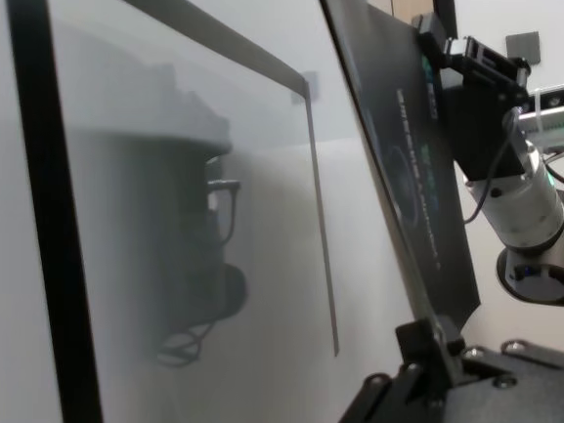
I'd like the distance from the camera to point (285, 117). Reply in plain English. Around 38.8 centimeters.
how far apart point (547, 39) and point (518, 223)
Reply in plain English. approx 111.7 centimeters
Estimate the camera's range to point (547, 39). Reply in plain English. 149.4 centimeters.
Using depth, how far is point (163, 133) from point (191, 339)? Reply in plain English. Roughly 8.5 centimeters in a straight line.
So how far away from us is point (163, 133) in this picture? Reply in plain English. It's 23.7 centimeters away.
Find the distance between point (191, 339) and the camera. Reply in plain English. Its depth is about 24.2 centimeters.
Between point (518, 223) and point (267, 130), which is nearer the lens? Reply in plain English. I'd say point (267, 130).
